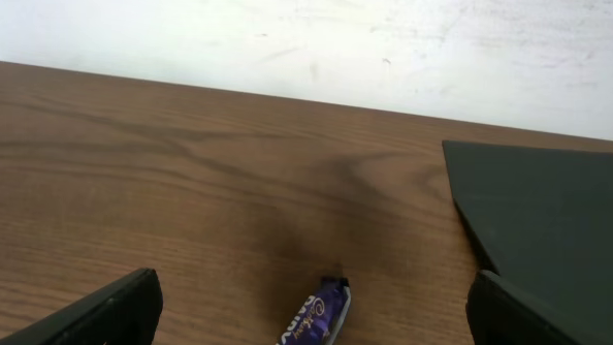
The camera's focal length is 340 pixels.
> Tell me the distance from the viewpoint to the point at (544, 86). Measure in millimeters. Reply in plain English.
The camera sees the point at (544, 86) at a depth of 391 millimeters.
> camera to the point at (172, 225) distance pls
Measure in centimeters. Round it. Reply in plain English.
The z-distance from the camera to the point at (172, 225) is 32 centimeters.
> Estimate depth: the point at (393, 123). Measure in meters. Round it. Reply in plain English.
In camera coordinates, the point at (393, 123) has a depth of 0.41 meters.
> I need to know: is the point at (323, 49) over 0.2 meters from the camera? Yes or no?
Yes
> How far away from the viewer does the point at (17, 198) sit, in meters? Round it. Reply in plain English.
The point at (17, 198) has a depth from the camera of 0.33 meters.
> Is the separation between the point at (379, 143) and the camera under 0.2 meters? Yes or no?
No
